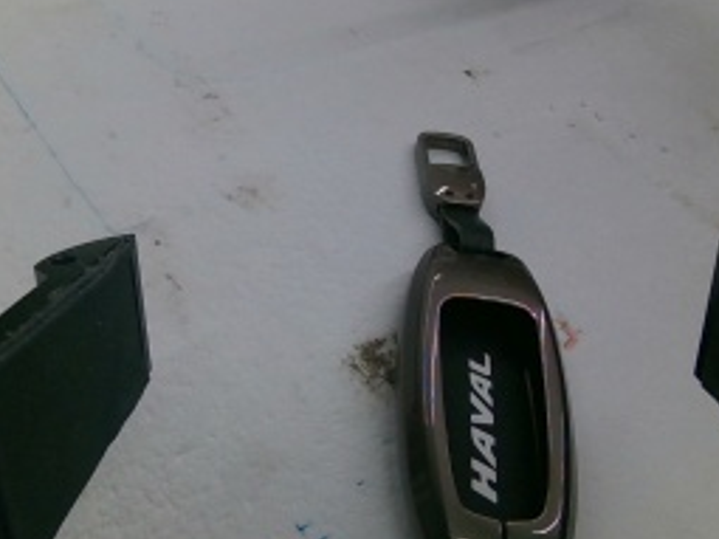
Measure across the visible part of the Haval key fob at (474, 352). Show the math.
Physical span ~ 4.0 cm
Edges: (402, 359), (556, 345)
Span in the image = sqrt((556 - 402)**2 + (359 - 345)**2) = 155 px
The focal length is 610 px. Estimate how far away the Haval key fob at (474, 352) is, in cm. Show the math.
Distance = focal length * physical span / span in the image = 610 * 4.0 / 155 = 15.7 cm
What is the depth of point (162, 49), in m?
0.254
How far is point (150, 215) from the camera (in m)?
0.190
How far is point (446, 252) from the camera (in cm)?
17.7
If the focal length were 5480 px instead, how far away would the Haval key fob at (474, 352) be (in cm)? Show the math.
Distance = focal length * physical span / span in the image = 5480 * 4.0 / 155 = 141.4 cm
